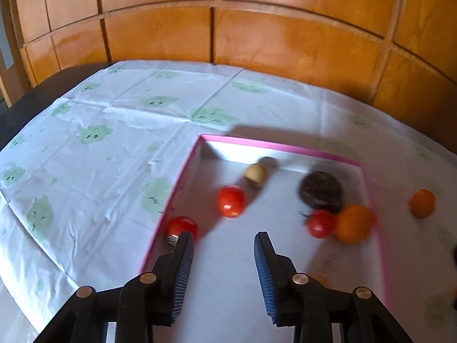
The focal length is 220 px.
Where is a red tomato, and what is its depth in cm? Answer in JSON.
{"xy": [231, 201], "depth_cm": 18.1}
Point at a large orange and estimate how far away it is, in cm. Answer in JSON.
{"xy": [356, 220], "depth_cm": 15.8}
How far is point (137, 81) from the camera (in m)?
0.397
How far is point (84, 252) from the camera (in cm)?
16.5
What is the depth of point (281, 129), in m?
0.286
